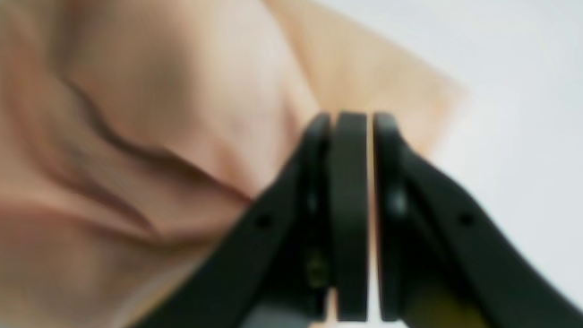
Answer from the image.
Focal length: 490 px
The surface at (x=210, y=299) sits 6.8cm from the camera.
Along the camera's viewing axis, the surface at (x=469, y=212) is 8.1cm out.
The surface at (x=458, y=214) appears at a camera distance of 8.1cm.
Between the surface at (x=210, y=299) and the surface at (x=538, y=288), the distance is 4.5cm.
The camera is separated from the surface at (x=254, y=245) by 8.0cm.
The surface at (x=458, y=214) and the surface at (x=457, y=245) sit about 0.9cm from each other.
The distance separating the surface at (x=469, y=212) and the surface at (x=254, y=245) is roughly 3.7cm.
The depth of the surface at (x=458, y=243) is 7.3cm.
